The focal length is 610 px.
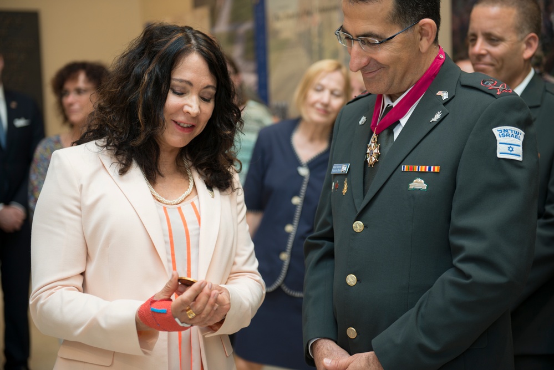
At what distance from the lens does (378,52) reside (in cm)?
180

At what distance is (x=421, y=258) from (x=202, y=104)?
847 millimetres

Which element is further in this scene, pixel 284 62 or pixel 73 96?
pixel 284 62

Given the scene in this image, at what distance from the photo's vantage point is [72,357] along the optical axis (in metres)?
1.82

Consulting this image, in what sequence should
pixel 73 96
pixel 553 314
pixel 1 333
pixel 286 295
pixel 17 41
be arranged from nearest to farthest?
pixel 553 314 < pixel 286 295 < pixel 73 96 < pixel 1 333 < pixel 17 41

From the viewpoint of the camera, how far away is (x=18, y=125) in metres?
4.55

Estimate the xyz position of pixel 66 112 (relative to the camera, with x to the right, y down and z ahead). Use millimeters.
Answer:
(-1398, -478, 4047)

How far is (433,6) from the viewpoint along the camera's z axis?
6.06ft

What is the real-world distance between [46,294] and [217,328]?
1.68ft

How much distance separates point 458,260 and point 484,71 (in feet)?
4.41

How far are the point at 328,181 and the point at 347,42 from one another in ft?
1.61

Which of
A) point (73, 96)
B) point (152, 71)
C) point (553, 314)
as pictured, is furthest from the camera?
point (73, 96)

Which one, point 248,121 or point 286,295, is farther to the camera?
point 248,121

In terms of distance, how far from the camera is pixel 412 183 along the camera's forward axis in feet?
5.74

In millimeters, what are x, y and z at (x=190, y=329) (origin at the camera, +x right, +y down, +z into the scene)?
(-275, 459, 1941)

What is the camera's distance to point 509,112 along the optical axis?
167 cm

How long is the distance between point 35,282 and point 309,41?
401 cm

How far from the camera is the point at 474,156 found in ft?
5.42

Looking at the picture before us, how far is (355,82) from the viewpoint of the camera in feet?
12.8

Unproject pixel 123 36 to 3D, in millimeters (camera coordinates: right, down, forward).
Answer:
(-2001, -1929, 7949)

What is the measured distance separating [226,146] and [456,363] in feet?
3.46

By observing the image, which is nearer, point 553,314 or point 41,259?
point 41,259

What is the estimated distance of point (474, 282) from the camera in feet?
5.24
